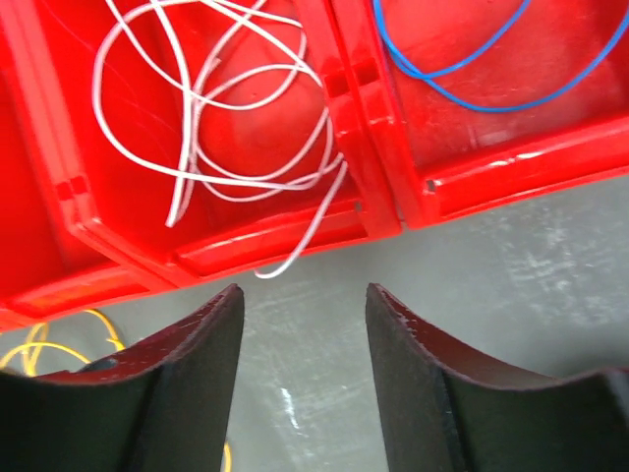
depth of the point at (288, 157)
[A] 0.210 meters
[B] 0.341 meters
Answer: A
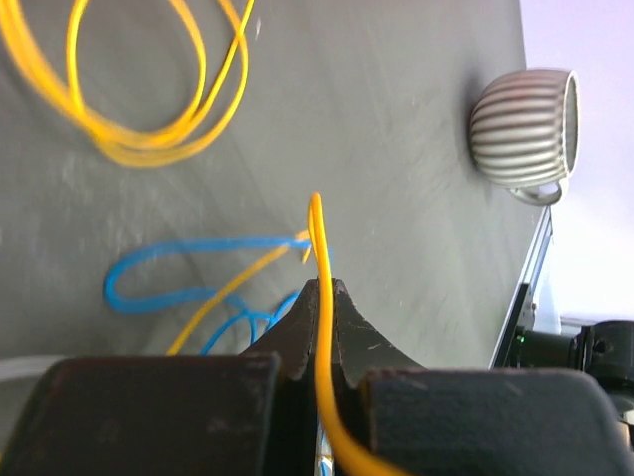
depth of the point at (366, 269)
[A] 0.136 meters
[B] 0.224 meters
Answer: B
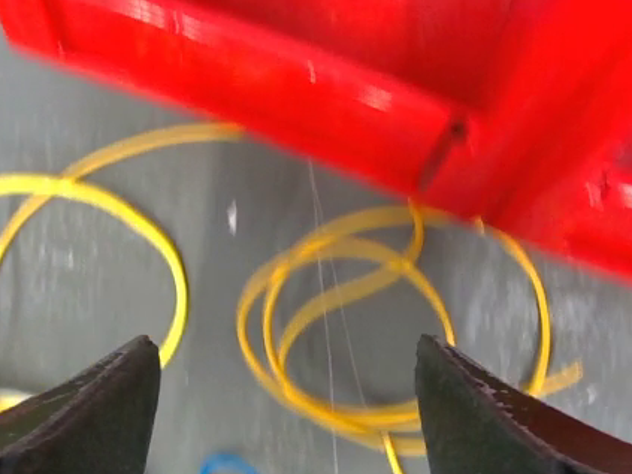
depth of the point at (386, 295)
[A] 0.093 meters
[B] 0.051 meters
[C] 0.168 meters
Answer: C
